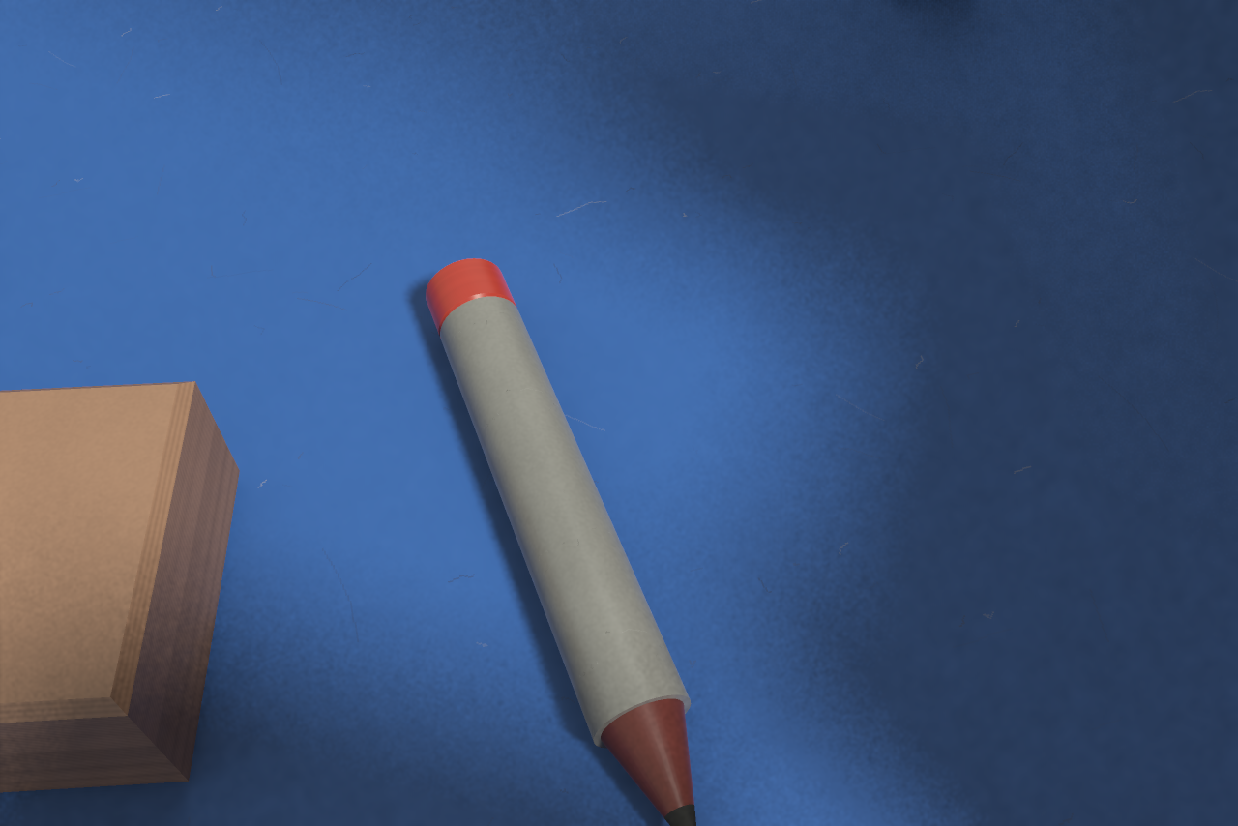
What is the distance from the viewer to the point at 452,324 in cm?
21.6

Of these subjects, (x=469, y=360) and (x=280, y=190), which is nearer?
(x=469, y=360)

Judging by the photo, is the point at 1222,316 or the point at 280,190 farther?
the point at 280,190

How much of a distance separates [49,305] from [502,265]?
9.5 centimetres

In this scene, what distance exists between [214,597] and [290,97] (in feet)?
0.455

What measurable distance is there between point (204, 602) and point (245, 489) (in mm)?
28

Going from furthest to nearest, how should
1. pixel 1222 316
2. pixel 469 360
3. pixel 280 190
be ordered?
1. pixel 280 190
2. pixel 1222 316
3. pixel 469 360

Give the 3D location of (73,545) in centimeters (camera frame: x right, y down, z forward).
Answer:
(-8.1, 2.0, 16.8)

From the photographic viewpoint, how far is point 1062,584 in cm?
19.9

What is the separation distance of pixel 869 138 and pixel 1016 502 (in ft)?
0.335

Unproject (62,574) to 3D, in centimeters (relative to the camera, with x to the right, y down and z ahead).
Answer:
(-8.1, 2.4, 16.5)

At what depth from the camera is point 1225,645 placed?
0.630 feet

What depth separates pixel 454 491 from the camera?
210 mm

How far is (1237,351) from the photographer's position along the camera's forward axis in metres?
0.230

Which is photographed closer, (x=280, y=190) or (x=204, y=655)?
(x=204, y=655)

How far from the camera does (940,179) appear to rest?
10.25 inches

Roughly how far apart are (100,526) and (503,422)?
6.7cm

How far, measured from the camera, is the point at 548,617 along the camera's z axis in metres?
0.185

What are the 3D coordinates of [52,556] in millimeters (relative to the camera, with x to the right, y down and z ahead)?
(-84, 21, 167)

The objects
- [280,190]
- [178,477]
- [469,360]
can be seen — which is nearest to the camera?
[178,477]

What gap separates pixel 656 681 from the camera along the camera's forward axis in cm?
17.2

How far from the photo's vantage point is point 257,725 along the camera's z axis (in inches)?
7.24

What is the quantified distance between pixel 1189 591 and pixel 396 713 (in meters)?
0.138
